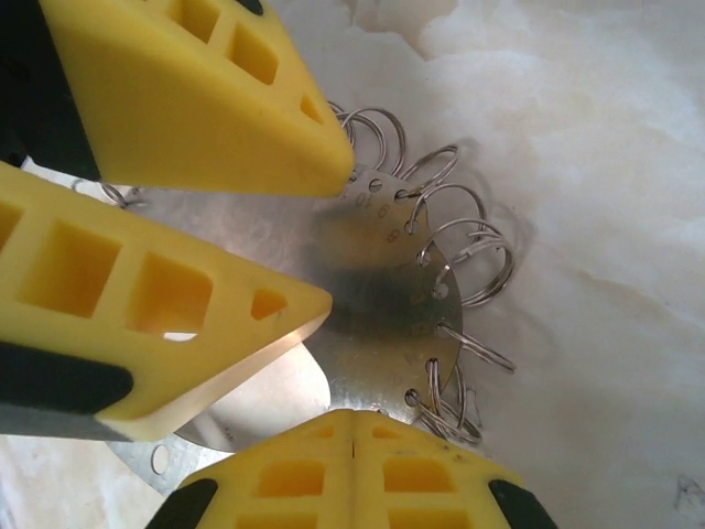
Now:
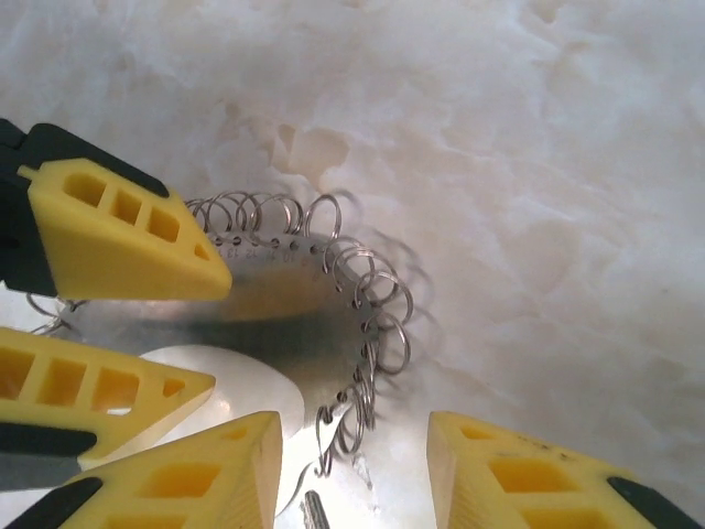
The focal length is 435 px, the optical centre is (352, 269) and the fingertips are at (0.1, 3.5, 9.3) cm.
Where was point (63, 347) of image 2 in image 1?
[79, 205]
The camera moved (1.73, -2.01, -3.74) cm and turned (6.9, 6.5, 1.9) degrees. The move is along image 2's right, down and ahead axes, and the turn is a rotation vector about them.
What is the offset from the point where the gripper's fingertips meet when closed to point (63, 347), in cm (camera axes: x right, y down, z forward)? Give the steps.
Match in image 1: (79, 205)
Lens distortion: small
Without the rotation = (79, 205) rotated by (-6.9, -6.5, -1.9) degrees = (6, 265)
Shift in y = 265 - 347 = -82 px
Pixels from centre = 265 - 269 = -4 px
Depth = (focal length * move down - pixels from centre * move ahead) / shift = (435 * (-2.01) - (-4) * (-3.74)) / (-82) = (-874.35 - 14.96) / (-82) = -889.31 / (-82) = 10.8 cm
Right of the camera = (x - centre x) * depth / focal length = (63 - 352) * 10.8 / 435 = -7.2 cm
Down from the camera = (y - centre y) * depth / focal length = (347 - 269) * 10.8 / 435 = 1.9 cm
From the fingertips = (right, down, depth) - fingertips = (-7.2, 1.9, 10.8) - (0.1, 3.5, 9.3) = (-7.3, -1.6, 1.5) cm
Between the fingers? no
